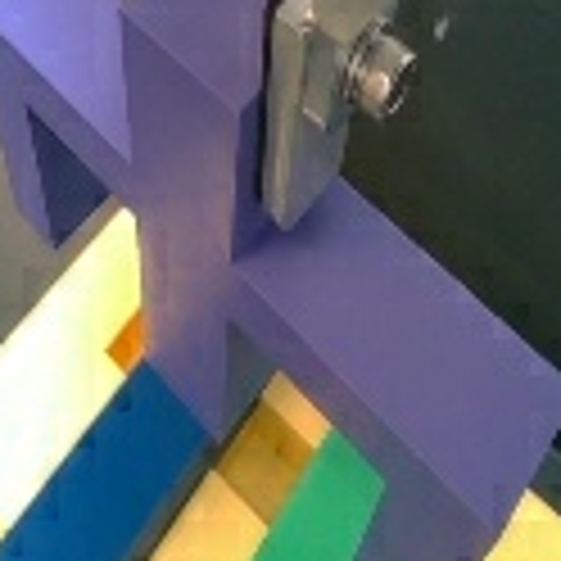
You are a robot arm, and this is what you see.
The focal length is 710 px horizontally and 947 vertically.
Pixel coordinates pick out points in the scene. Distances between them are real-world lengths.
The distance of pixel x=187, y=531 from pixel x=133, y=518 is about 3.1 centimeters.
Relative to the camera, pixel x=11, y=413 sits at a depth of 28.8 centimeters.
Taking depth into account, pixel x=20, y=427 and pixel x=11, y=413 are 0.6 centimeters apart.
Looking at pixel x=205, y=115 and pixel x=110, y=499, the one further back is pixel x=110, y=499.
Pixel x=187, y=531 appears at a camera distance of 27.5 centimeters.
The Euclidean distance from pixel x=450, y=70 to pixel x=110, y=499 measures 19.8 centimeters.
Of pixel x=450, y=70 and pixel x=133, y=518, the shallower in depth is pixel x=133, y=518.
